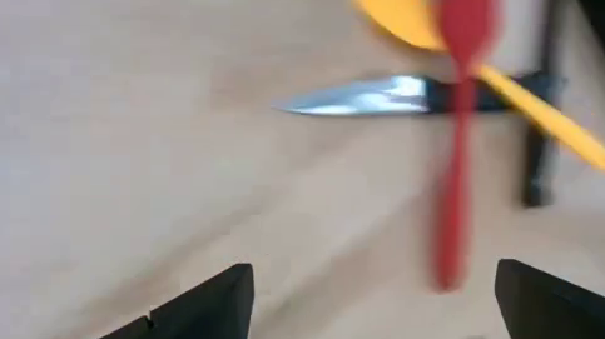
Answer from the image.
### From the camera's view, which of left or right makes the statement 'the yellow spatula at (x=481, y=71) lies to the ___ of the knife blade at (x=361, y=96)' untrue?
left

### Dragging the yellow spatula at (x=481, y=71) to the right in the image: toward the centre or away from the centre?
away from the centre

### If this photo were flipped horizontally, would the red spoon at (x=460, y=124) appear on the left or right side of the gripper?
left

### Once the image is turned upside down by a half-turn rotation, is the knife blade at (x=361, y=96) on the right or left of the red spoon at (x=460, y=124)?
right

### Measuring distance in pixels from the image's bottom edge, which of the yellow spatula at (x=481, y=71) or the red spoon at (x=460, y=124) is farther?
the yellow spatula

